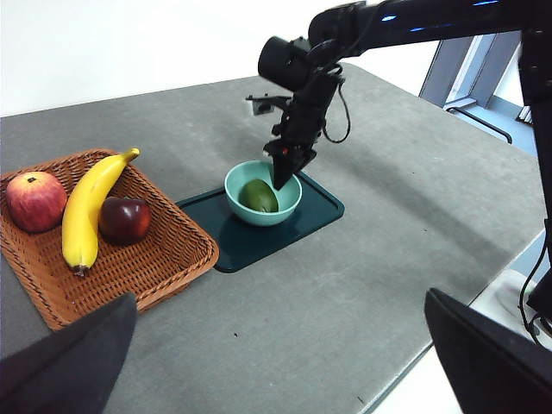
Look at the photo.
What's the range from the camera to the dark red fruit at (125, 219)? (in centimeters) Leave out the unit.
50.2

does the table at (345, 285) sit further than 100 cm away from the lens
No.

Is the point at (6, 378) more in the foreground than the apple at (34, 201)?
Yes.

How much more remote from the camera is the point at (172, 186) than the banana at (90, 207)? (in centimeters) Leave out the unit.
14.5

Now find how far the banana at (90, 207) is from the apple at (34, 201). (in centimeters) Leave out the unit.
6.3

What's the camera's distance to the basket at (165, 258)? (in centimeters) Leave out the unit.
53.4

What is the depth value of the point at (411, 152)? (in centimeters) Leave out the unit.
90.7

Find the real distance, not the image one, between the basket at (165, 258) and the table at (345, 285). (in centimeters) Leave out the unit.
25.5

